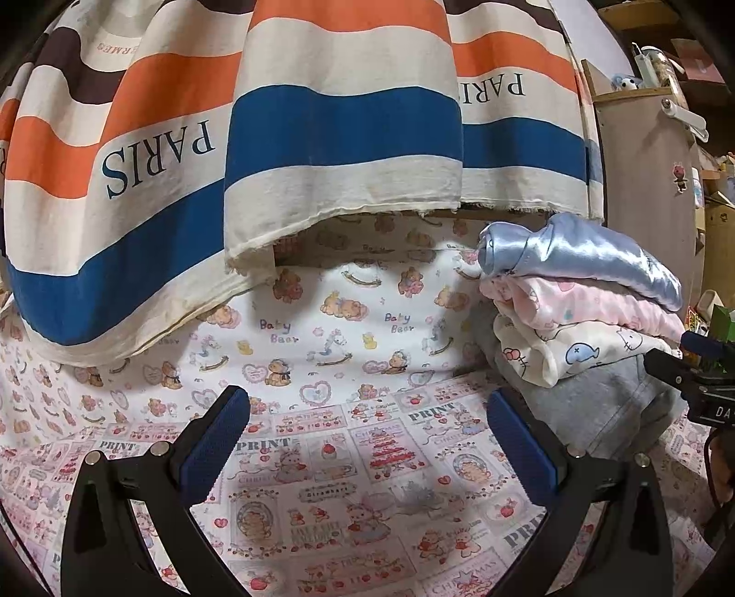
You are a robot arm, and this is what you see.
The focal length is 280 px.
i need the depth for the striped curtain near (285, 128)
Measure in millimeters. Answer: 155 mm.
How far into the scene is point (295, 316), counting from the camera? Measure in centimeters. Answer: Roughly 26.9 cm.
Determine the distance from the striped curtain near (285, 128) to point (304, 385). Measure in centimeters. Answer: I get 24.9 cm.
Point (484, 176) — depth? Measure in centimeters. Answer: It's roughly 31.8 cm from the lens.
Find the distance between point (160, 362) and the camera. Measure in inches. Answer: 9.7 in or so.
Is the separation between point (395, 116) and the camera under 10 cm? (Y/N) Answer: N.
